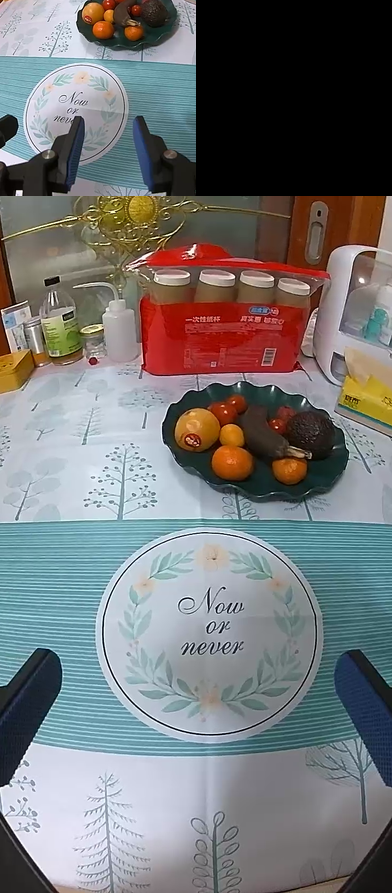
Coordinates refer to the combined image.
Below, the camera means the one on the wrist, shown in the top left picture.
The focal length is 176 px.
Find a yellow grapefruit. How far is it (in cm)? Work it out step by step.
Location: (93, 13)
Edge pixels: (81, 18), (103, 8)
Apparent size = √((103 − 81)² + (18 − 8)²) = 24 px
Actual size ≈ 5.7 cm
Depth = focal length × actual size / apparent size = 176 × 5.7 / 24 = 41.8 cm
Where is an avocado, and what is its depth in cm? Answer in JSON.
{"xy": [154, 13], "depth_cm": 33.7}
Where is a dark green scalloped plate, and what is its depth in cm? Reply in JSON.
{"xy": [156, 33], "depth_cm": 35.8}
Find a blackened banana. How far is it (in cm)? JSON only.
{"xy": [123, 10], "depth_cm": 35.6}
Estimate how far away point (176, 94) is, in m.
0.285
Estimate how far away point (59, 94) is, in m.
0.327
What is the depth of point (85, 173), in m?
0.238
